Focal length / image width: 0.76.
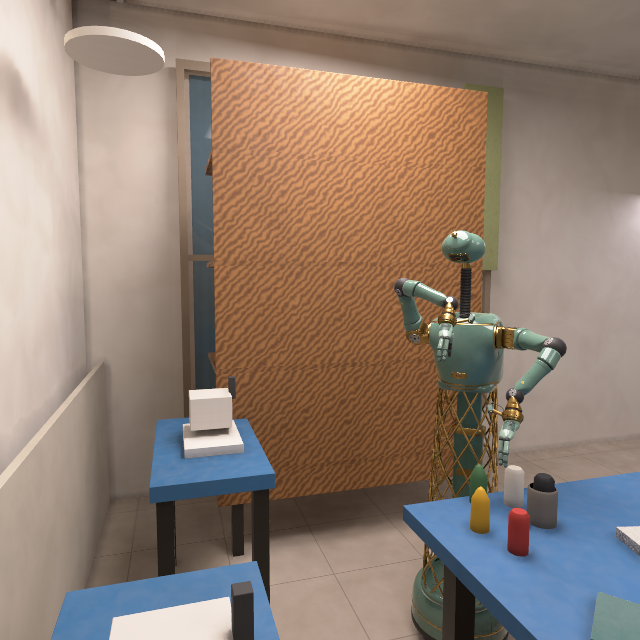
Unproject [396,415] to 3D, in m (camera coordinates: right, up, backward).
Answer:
(0.438, -0.547, -2.813)

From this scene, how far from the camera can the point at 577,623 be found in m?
1.05

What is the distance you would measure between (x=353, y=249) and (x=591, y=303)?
9.060ft

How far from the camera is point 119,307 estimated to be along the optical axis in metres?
3.21

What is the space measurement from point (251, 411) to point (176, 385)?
1002mm

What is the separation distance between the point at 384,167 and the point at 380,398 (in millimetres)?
1275

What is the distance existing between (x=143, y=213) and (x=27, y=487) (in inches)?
82.59

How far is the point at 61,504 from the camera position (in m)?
1.94

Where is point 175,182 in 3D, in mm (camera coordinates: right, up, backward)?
(-954, 907, -3241)

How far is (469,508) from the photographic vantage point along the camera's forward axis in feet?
5.16

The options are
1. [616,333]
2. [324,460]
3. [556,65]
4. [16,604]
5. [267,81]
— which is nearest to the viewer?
[16,604]

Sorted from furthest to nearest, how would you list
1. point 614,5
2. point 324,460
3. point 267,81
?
point 614,5, point 324,460, point 267,81

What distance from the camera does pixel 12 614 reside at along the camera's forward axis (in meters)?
1.34

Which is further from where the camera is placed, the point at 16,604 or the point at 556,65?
the point at 556,65

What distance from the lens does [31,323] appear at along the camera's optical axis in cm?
198.4

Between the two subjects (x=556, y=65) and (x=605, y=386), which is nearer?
(x=556, y=65)

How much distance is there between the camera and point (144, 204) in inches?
125.92

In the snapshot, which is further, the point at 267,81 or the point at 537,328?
the point at 537,328

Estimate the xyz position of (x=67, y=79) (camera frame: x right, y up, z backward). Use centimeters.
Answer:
(-144.5, 137.6, -281.1)

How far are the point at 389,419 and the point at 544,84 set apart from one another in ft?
10.14

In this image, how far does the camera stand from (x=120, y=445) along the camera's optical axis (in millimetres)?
3283

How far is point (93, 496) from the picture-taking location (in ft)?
8.76

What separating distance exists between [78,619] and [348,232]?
6.712 ft
